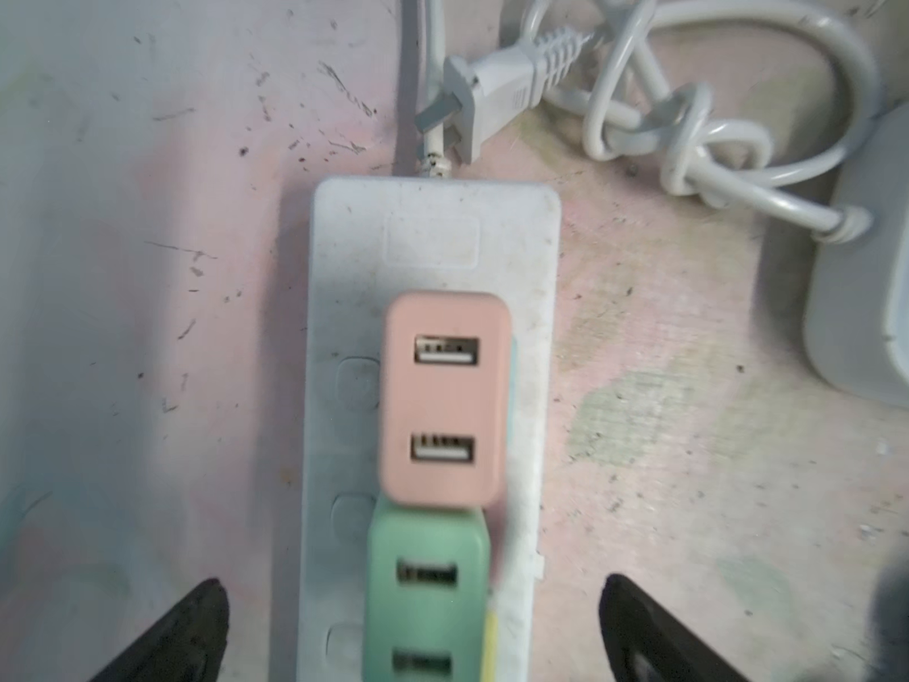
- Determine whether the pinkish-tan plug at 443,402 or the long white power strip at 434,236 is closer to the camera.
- the pinkish-tan plug
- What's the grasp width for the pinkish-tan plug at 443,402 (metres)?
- 0.026 metres
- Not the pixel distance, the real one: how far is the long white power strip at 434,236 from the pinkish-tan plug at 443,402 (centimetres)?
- 5.9 centimetres
